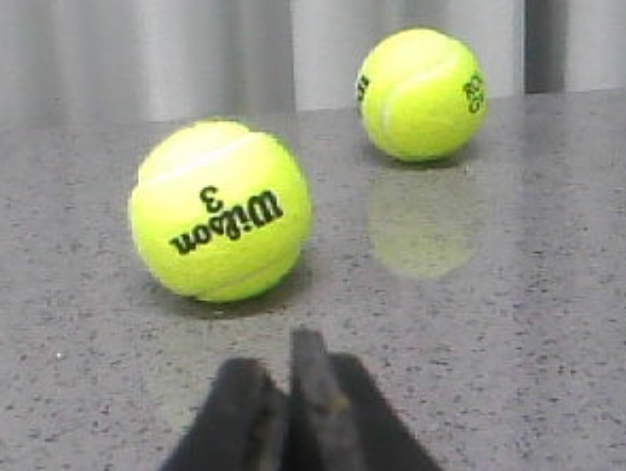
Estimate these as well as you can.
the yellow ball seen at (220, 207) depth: 368 mm
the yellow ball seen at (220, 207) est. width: 65 mm
